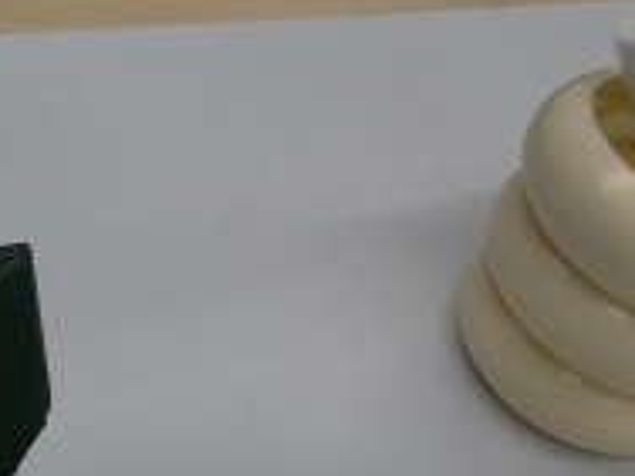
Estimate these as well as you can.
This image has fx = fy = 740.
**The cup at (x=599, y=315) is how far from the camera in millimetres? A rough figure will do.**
204

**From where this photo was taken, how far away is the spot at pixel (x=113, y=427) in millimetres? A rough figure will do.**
223

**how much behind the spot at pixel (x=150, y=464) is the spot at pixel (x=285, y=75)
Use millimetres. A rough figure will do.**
161

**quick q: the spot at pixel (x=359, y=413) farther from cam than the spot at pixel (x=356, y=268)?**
No

